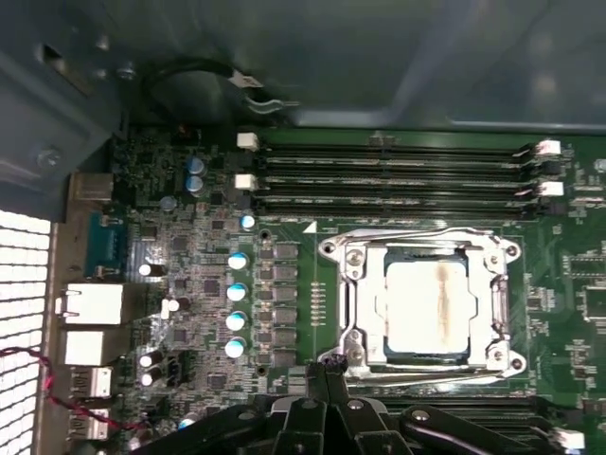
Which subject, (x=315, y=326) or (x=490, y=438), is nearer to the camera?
(x=490, y=438)

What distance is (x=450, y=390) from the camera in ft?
0.600

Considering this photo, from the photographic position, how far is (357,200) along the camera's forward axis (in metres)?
0.194

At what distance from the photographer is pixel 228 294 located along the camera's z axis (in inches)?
7.09

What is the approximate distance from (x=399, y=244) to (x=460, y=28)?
9.8cm

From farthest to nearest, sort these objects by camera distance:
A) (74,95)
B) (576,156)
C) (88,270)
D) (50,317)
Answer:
(576,156), (88,270), (50,317), (74,95)

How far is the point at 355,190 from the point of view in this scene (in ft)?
0.637

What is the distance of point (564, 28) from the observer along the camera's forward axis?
0.395 feet

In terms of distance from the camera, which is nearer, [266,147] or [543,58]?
[543,58]

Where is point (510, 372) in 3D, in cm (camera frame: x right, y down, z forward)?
(10.4, 7.0, 18.5)

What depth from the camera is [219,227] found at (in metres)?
0.191

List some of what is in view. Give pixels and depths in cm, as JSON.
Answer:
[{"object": "cpu", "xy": [427, 308], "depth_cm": 18.1}, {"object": "metal retention bracket", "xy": [354, 283], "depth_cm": 18.5}]

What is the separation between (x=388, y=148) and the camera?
0.648 ft

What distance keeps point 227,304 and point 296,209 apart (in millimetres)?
59

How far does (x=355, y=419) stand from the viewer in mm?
100

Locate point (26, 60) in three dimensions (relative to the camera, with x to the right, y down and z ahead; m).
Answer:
(-0.075, -0.047, 0.101)

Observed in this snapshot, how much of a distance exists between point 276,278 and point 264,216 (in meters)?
0.033

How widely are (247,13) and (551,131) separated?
17.1 centimetres
